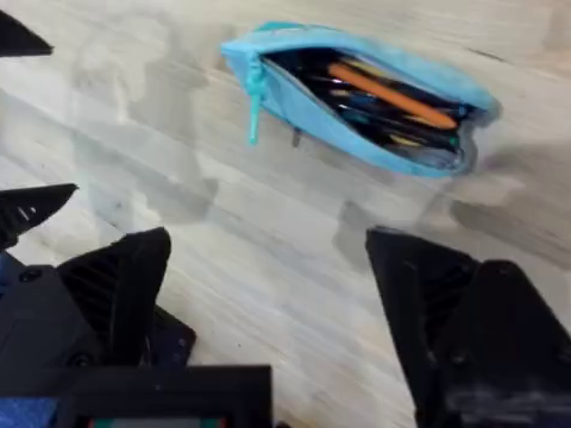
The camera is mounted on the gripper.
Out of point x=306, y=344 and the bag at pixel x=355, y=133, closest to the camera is the bag at pixel x=355, y=133.
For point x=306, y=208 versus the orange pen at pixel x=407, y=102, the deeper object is point x=306, y=208.
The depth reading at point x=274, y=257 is 46.1 centimetres.
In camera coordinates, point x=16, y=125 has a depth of 60.3 centimetres.
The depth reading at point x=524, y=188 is 36.4 centimetres.
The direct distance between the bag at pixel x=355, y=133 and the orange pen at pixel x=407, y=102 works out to 6.3 centimetres.
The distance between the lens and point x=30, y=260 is 61.9 centimetres.
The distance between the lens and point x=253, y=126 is 36.0 centimetres.
